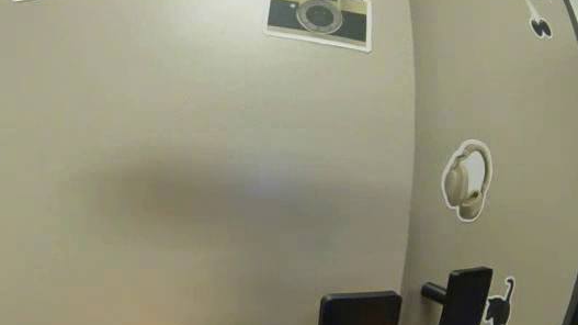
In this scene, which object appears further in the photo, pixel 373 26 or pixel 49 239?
pixel 373 26

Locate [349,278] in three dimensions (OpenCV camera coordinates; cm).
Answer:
(2.7, 5.8, 14.6)

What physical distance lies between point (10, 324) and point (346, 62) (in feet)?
0.703

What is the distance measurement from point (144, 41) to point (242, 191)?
86mm

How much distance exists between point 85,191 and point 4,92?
2.79 inches

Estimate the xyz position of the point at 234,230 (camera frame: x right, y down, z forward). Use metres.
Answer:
(-0.022, 0.031, 0.138)

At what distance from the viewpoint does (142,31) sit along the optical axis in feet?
0.440

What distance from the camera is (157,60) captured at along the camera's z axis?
0.443ft

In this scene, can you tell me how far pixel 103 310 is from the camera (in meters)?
0.123

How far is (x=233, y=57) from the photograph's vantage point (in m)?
0.141

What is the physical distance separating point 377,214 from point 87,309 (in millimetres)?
139

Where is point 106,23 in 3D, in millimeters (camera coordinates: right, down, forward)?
(-79, -74, 131)

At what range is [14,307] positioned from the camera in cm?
11.4

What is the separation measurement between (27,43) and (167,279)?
142 mm

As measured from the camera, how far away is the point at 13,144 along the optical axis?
120 mm

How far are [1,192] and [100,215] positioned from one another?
5.3 centimetres

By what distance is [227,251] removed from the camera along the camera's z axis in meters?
0.136

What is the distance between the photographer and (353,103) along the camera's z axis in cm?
15.1

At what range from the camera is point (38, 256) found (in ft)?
0.392

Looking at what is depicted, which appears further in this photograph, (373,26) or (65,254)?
(373,26)
